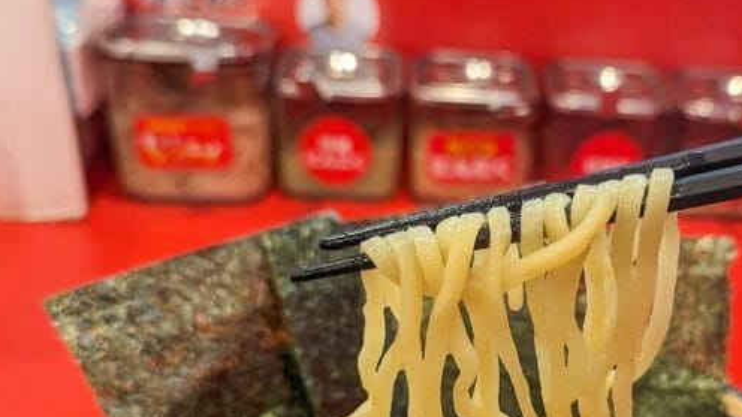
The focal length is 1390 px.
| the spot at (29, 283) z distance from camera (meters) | 0.742 |
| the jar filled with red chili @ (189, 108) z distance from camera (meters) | 0.768 |
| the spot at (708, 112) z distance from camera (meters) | 0.793 |
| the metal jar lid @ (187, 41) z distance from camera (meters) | 0.773 |
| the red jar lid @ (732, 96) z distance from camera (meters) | 0.814 |
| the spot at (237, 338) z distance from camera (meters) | 0.595 |
